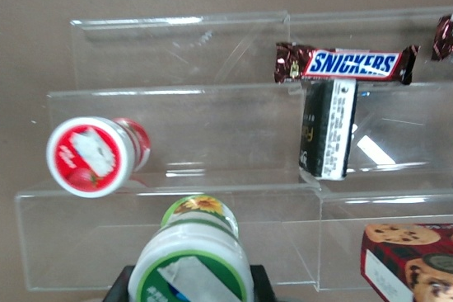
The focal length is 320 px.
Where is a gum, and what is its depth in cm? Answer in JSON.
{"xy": [190, 287], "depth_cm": 12.9}
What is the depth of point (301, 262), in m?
0.25
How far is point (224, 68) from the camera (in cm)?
36.6
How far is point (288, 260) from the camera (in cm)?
24.8
